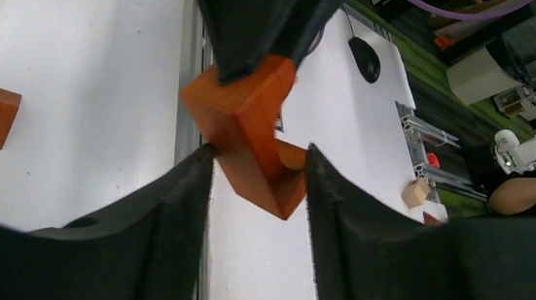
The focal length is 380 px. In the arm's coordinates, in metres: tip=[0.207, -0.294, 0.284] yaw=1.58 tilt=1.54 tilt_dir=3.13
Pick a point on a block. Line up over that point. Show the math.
Block: at (248, 128)
Where the gripper would land: (66, 277)
Offset right in the image ≈ -0.019 m, after correcting for the viewing angle (in raw pixels, the point is right of the landing spot)
Offset up in the image ≈ -0.010 m, after correcting for the viewing angle (in raw pixels, the point is above the landing spot)
Image right, in the arm's axes = (cos(yaw), sin(yaw)) = (cos(1.58), sin(1.58)) = (-0.009, 1.000)
Image up, in the arm's axes = (-sin(yaw), cos(yaw)) = (-1.000, -0.009)
Move = offset right × image right + offset up × image up = -0.019 × (-0.009, 1.000) + (-0.010) × (-1.000, -0.009) = (0.010, -0.019) m
Goal = tip + move = (0.207, -0.294) + (0.010, -0.019) = (0.217, -0.313) m
Distance to move = √(0.010² + (-0.019)²) = 0.021 m
Lined up to begin with (within 0.02 m)? 0.021 ≥ 0.02, so no
